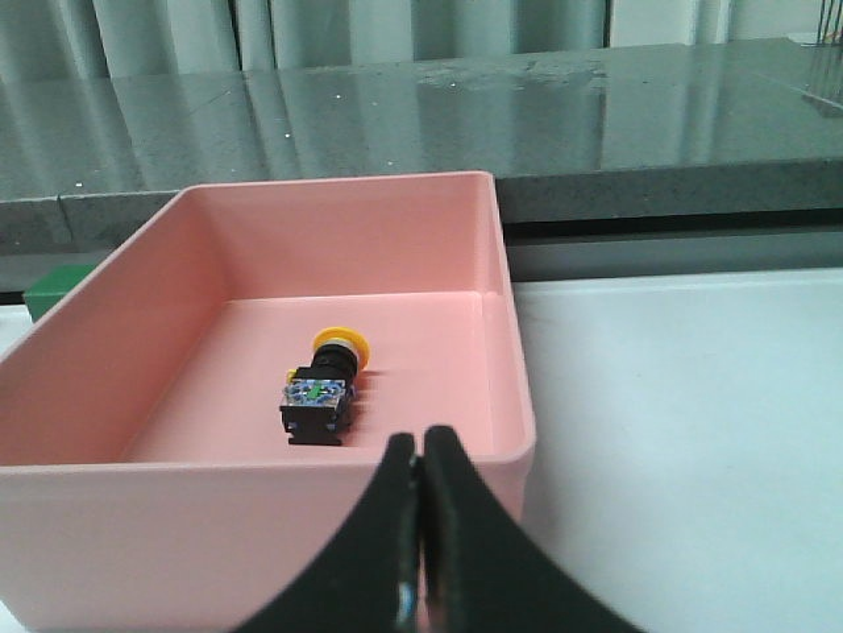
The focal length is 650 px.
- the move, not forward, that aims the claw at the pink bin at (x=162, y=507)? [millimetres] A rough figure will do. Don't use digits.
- ninety-six millimetres to the left; eighty-three millimetres down
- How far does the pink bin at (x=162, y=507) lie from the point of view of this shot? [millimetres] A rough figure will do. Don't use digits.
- two hundred thirty-eight millimetres
